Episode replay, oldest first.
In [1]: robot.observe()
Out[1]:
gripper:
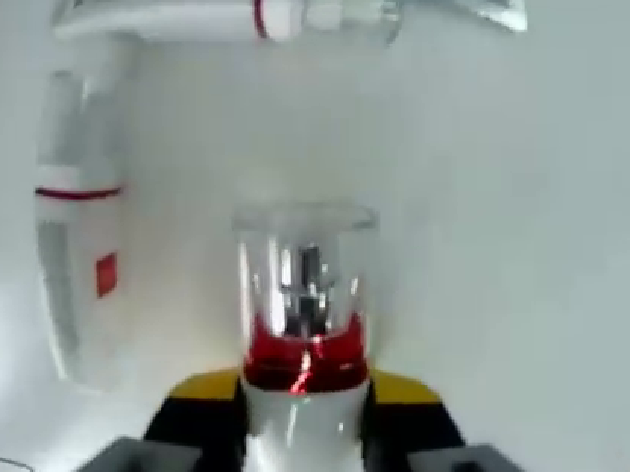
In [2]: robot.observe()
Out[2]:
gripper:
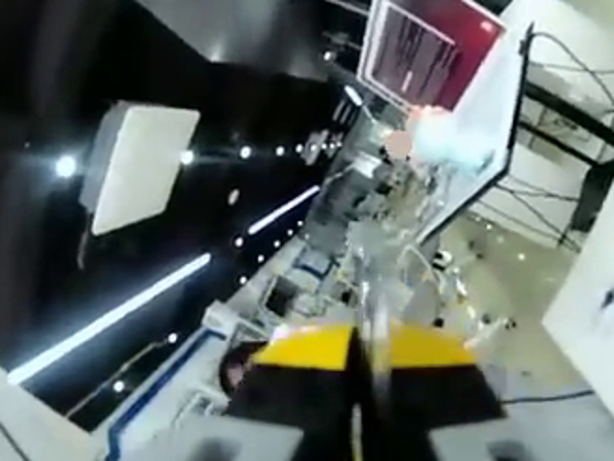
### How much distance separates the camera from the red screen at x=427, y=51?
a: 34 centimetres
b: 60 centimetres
b

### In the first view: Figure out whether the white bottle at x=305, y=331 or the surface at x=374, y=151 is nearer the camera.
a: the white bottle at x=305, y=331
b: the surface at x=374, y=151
a

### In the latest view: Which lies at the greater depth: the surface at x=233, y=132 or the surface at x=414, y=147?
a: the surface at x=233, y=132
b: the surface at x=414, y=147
a

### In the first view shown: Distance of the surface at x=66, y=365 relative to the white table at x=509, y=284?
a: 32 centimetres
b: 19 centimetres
b

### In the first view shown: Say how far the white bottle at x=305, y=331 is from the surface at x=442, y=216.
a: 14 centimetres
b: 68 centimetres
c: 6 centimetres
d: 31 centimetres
c

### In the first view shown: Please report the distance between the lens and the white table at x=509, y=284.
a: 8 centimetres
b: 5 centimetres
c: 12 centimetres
c

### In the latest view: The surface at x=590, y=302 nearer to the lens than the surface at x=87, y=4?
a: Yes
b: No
a

